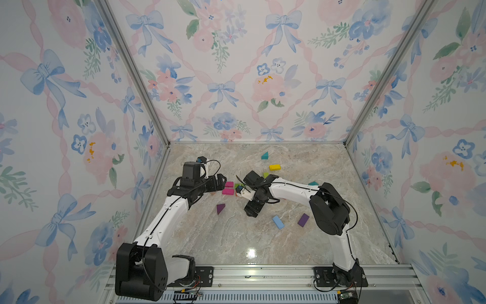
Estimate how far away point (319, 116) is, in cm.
112.4
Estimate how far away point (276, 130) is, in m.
1.202
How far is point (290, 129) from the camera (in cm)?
119.8
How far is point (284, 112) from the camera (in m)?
1.100
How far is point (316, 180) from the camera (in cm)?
105.7
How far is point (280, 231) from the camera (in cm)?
87.7
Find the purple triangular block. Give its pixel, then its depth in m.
(219, 207), 0.942 m
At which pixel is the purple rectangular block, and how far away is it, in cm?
(303, 221), 90.4 cm
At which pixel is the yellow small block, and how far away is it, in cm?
(272, 168), 109.8 cm
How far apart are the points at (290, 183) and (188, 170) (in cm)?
35.0
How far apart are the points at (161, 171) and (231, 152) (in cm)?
43.1
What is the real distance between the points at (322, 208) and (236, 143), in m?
0.809
